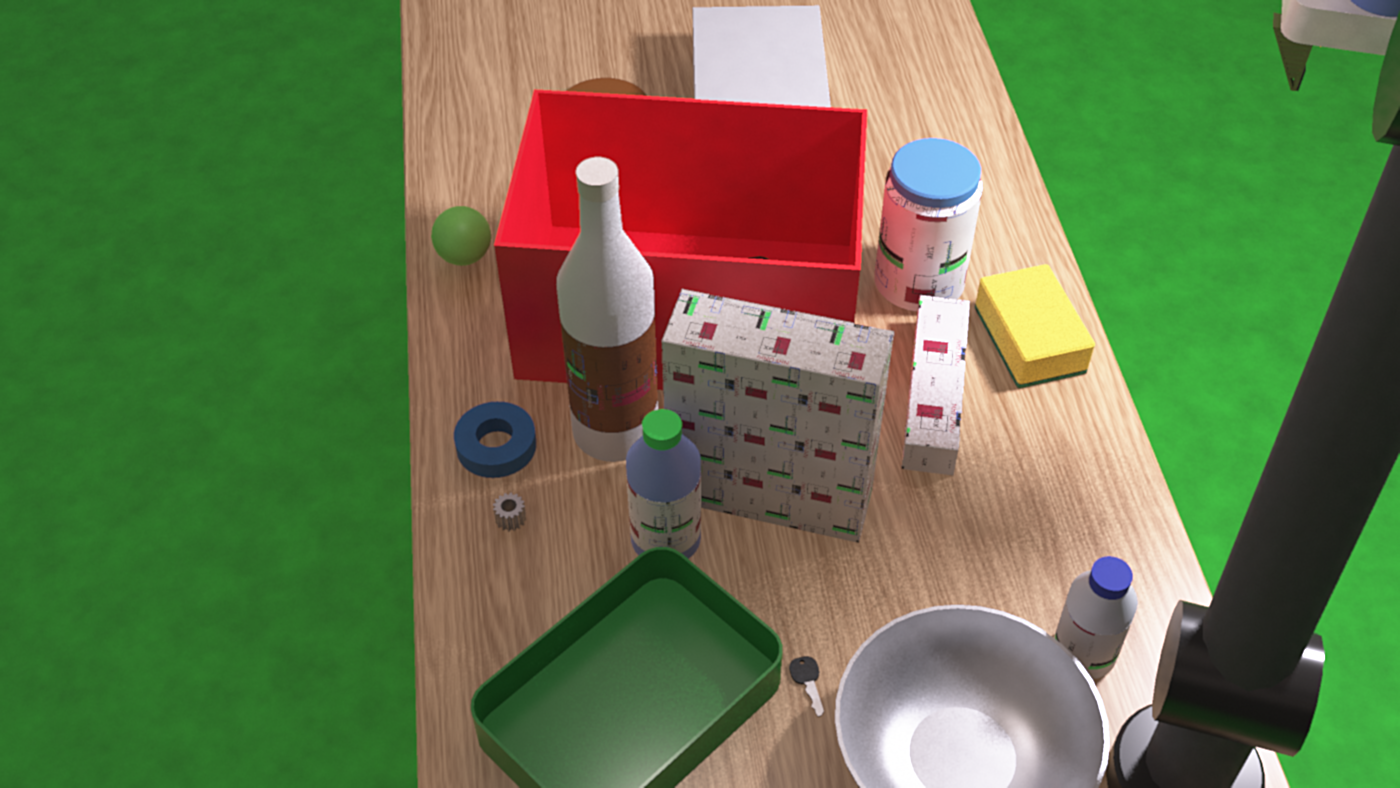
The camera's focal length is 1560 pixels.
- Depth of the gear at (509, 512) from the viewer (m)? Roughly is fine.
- 1.3 m
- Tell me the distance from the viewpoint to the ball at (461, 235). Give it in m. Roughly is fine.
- 1.5 m
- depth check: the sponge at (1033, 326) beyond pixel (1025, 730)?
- yes
